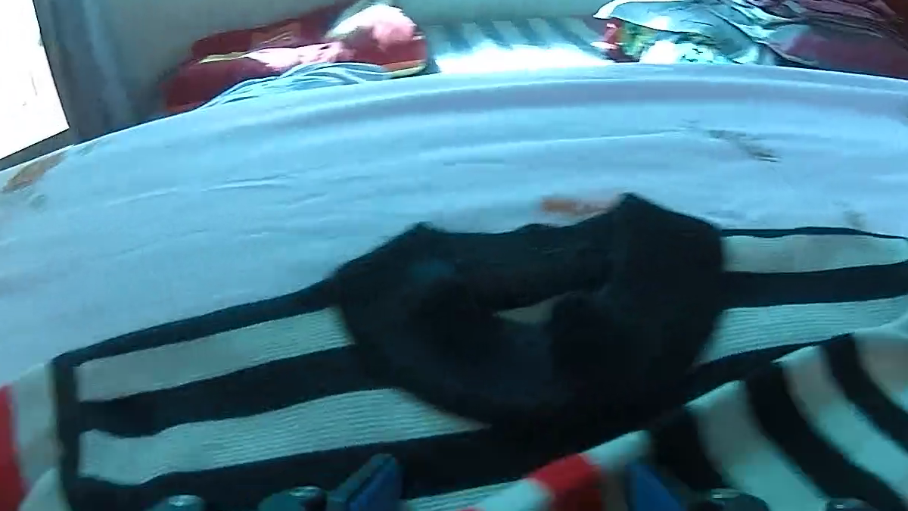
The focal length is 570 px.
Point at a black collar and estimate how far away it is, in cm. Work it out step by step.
Pixel: (631, 275)
Edges: (357, 345), (719, 295)
Size in the image = √((719 - 357)² + (345 - 295)²) = 365 px
True size ≈ 13.6 cm
Distance from the camera = focal length · true size / size in the image = 570 · 13.6 / 365 = 21.2 cm
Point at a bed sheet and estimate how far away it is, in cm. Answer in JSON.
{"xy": [231, 204], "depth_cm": 26.2}
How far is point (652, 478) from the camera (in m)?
0.123
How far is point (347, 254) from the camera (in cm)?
23.2
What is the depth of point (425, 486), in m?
0.156
